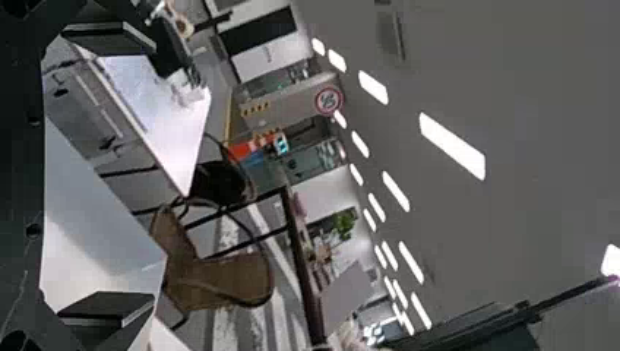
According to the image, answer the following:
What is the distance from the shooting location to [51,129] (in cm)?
32.2

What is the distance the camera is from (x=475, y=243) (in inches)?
154.08

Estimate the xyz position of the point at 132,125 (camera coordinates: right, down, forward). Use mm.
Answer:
(-521, -144, 920)

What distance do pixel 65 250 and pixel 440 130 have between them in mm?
3815

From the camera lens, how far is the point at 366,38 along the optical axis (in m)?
4.700

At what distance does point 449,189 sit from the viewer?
4029 mm

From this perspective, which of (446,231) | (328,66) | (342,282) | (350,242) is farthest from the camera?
(350,242)

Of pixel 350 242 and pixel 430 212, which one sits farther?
pixel 350 242

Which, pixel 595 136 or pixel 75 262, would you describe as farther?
pixel 595 136

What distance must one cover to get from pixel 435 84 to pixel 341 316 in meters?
2.907

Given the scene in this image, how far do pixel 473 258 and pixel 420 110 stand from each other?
205.9 cm

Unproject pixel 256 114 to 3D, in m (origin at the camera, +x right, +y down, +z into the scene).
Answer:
(-1.294, -1.436, 7.625)

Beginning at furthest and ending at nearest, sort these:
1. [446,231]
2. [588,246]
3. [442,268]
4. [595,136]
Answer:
[442,268] > [446,231] > [588,246] > [595,136]

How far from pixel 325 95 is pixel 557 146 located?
3.170 m

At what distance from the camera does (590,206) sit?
7.207 feet

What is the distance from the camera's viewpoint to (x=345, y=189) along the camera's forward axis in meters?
9.109

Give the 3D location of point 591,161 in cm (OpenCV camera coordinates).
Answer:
(183.9, -8.4, 205.1)

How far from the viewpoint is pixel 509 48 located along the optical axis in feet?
7.590

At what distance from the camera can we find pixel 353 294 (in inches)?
53.38

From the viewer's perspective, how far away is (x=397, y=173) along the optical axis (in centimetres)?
564.5

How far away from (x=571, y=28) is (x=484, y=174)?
1612mm

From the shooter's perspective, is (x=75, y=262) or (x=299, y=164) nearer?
(x=75, y=262)

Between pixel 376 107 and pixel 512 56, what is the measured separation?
309.2cm
